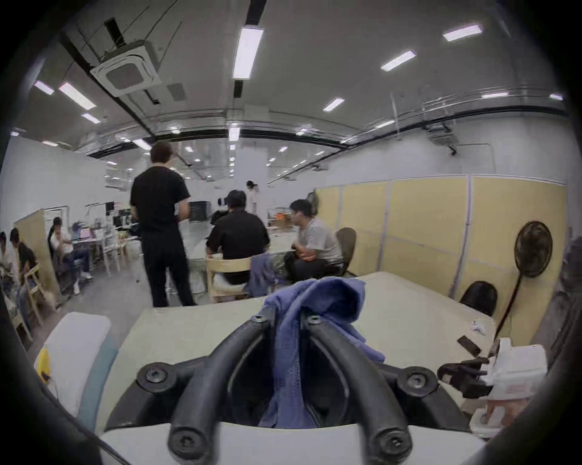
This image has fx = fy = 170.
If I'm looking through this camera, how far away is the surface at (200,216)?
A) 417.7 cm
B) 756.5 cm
B) 756.5 cm
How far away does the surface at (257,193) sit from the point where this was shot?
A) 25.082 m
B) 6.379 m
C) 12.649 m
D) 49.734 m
B) 6.379 m
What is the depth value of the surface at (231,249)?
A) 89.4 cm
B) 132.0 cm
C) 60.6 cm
B) 132.0 cm
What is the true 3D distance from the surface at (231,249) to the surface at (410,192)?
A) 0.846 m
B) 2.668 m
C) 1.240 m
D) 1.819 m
D) 1.819 m
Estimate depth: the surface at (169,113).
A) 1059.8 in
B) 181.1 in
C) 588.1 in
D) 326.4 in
B) 181.1 in
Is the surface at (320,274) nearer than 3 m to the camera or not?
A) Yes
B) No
A) Yes
